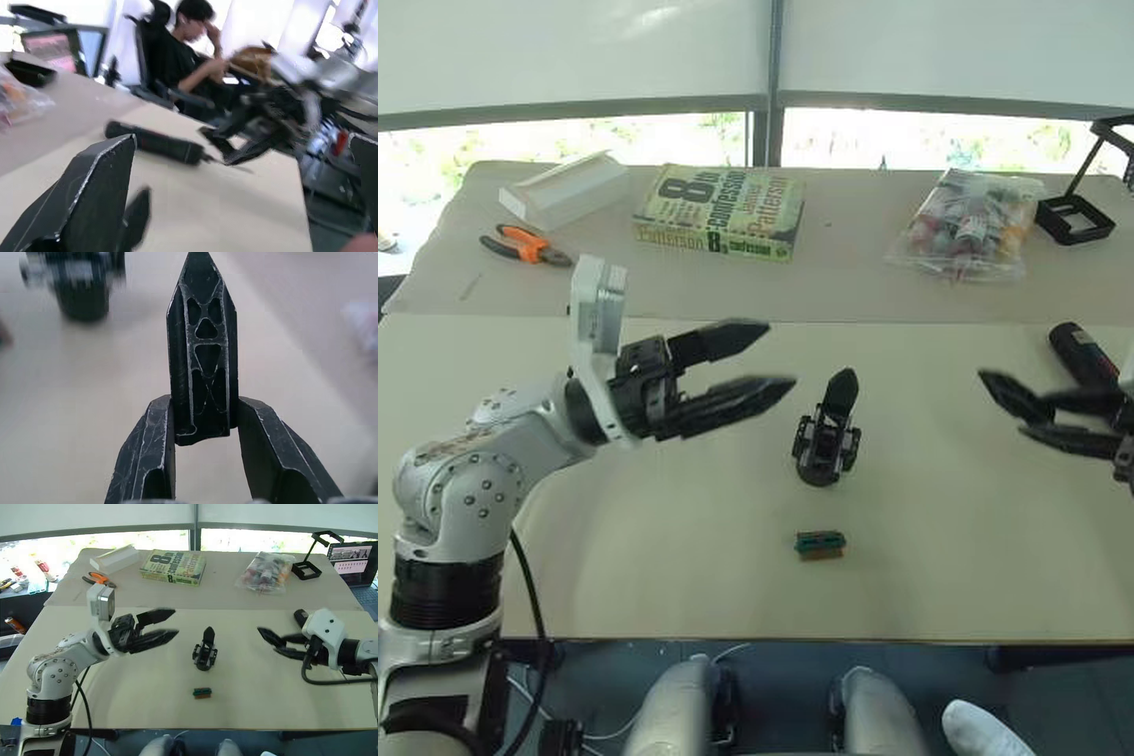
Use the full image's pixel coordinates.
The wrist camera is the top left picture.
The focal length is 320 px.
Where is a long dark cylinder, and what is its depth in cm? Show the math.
Location: (155, 142)
Edge pixels: (105, 127), (203, 157)
Size in pixels = sqrt((203 - 105)^2 + (157 - 127)^2) = 102 px
True size: about 17.4 cm
Distance from the camera = focal length * true size / size in pixels = 320 * 17.4 / 102 = 54.6 cm
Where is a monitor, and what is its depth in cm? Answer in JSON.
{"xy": [62, 49], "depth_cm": 98.2}
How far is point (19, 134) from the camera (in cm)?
45.9
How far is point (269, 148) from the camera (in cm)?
36.4
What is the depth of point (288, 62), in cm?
35.5
